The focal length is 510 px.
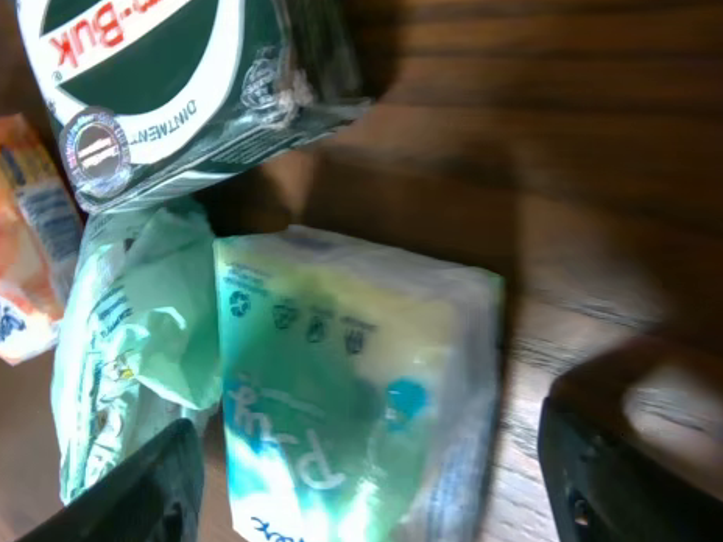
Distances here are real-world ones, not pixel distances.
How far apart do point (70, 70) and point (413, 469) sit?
0.100 metres

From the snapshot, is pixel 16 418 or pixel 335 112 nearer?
pixel 335 112

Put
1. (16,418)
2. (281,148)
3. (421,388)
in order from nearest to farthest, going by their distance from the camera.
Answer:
(421,388)
(281,148)
(16,418)

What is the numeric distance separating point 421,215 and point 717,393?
58 mm

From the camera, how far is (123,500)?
6.4cm

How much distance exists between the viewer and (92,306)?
10.9 centimetres

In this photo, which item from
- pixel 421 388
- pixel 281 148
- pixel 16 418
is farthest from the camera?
pixel 16 418

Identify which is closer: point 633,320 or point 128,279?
point 633,320

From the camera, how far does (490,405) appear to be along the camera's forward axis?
0.099 metres

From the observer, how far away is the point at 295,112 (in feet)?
0.270

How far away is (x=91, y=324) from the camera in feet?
0.357

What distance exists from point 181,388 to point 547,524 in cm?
7.2

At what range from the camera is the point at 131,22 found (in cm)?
9.2

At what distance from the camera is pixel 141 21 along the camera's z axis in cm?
9.1

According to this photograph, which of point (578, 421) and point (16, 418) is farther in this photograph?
point (16, 418)

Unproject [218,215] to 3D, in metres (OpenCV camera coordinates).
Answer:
(-0.038, -0.015, 0.135)

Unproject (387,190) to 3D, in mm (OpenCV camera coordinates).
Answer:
(5, -16, 104)

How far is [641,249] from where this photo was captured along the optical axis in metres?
0.080

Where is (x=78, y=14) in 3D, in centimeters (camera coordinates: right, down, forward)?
(-5.5, -5.0, 9.6)

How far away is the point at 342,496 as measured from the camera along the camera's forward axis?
8.7 centimetres

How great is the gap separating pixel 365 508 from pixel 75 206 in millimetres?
148

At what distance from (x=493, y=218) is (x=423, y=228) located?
0.048 feet

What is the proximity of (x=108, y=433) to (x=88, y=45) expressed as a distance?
3.61 inches
